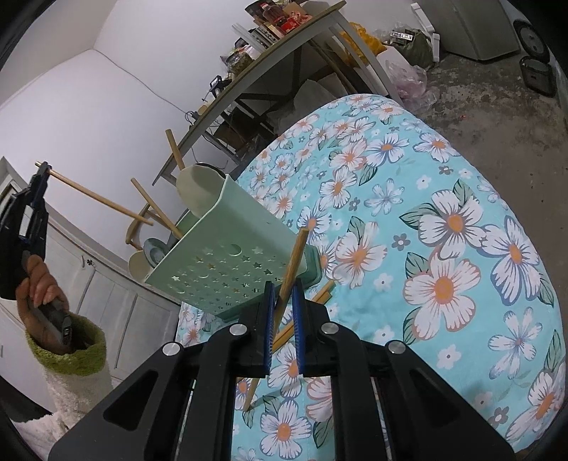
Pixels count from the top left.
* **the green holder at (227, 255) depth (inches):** 8.1
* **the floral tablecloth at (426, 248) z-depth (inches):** 6.3
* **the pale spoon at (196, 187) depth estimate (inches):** 8.2
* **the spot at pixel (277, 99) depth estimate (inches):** 57.8
